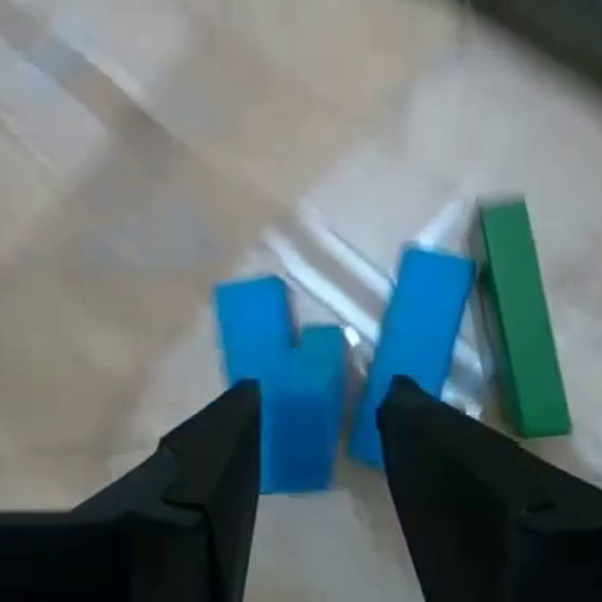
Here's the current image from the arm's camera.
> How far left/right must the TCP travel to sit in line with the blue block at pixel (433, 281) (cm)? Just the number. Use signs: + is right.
4.3
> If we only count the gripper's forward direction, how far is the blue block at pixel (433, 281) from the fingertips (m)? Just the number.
0.078
